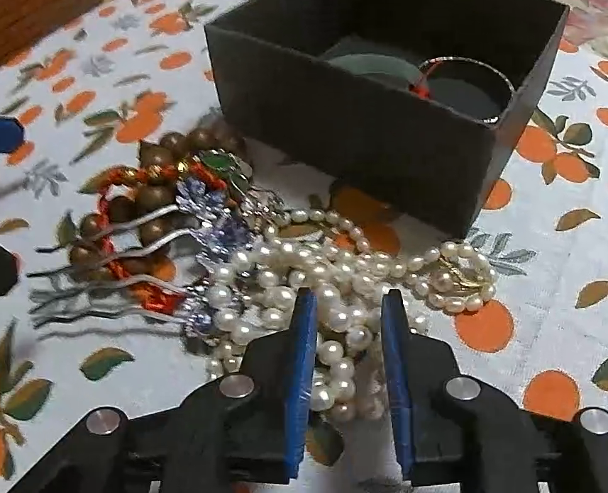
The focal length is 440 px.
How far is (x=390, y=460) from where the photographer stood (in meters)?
0.119

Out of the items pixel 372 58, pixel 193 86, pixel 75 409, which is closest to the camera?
pixel 75 409

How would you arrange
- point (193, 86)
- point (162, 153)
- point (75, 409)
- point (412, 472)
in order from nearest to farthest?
point (412, 472)
point (75, 409)
point (162, 153)
point (193, 86)

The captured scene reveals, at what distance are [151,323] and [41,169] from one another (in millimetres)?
126

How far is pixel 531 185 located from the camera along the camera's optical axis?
0.568 feet

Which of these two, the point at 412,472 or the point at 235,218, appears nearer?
the point at 412,472

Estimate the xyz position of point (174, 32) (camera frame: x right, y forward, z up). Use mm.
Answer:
(-99, 284, 153)

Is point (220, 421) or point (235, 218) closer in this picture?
point (220, 421)

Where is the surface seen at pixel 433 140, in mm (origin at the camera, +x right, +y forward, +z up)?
(41, 132, 33)

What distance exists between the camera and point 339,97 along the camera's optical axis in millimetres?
145

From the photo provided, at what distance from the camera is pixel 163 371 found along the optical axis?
14.1 centimetres

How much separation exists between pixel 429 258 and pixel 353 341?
0.141 ft

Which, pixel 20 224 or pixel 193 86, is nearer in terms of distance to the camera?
pixel 20 224

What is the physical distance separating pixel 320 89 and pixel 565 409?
140 millimetres

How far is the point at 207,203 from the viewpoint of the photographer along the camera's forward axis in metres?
0.158

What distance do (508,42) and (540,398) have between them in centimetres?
18.0

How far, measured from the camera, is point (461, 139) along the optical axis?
12.3cm

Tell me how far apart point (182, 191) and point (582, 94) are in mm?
226

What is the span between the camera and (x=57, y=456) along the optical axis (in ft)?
0.202

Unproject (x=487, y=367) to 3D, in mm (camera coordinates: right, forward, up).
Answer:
(59, 131, -41)

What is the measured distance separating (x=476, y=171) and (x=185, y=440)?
11.2cm

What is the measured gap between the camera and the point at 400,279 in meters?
0.144

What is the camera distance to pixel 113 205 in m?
0.162
